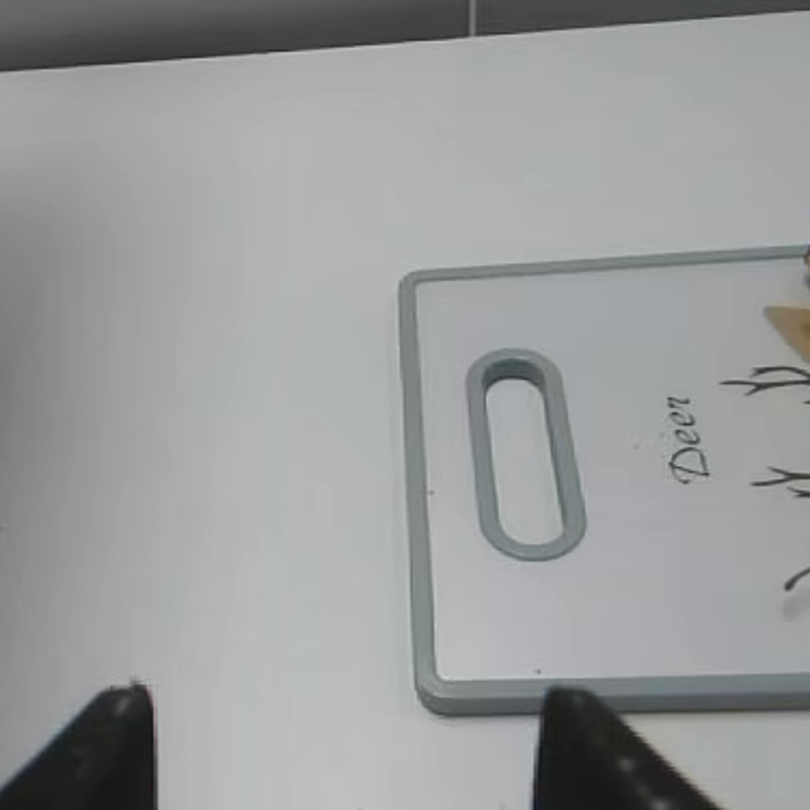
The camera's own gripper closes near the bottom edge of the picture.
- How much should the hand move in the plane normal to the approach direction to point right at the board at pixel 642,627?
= right 10.6 cm, down 10.3 cm
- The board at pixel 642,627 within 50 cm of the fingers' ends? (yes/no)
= yes
